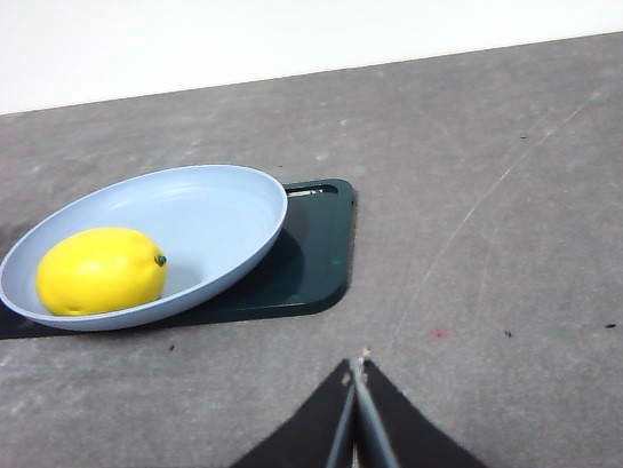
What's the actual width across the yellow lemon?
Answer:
51mm
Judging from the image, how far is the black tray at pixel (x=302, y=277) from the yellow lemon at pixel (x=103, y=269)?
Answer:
118mm
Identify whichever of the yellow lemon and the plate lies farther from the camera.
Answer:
the plate
